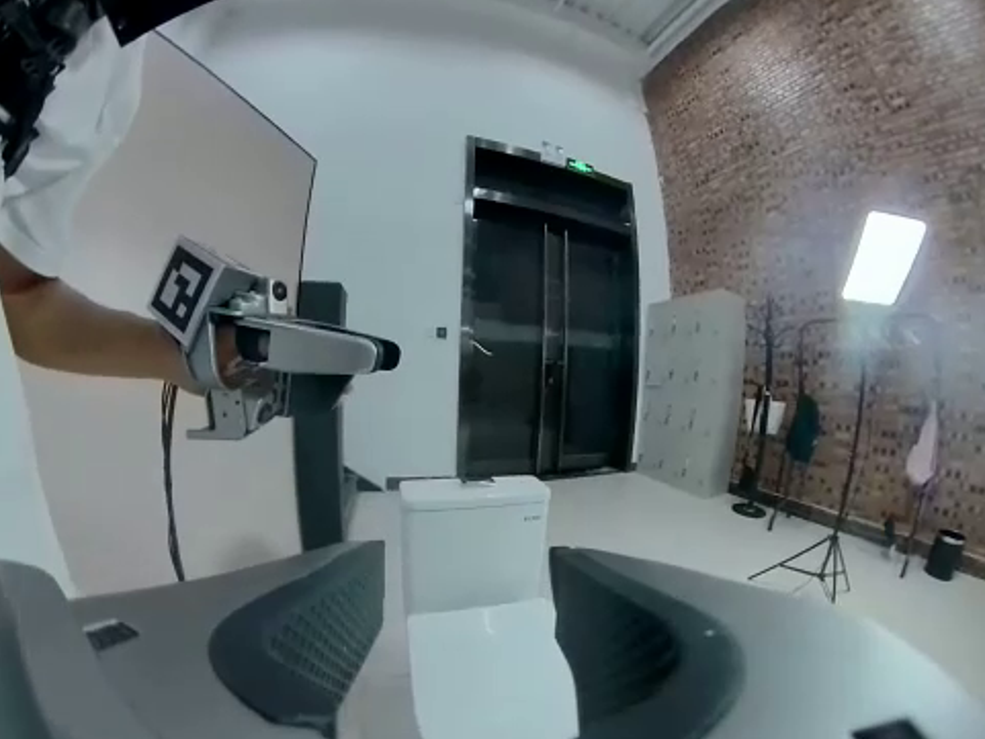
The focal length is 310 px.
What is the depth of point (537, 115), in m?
2.543
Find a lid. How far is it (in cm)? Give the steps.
Location: (435, 494)
Endpoints: (402, 496), (547, 490)
Apparent size = √((547 − 402)² + (496 − 490)²) = 145 px
Physical size ≈ 34.5 cm
Depth = focal length × physical size ÷ apparent size = 310 × 34.5 ÷ 145 = 73.8 cm
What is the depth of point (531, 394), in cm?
295.2
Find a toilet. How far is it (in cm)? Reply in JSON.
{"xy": [463, 537], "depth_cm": 67.1}
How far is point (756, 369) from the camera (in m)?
2.167
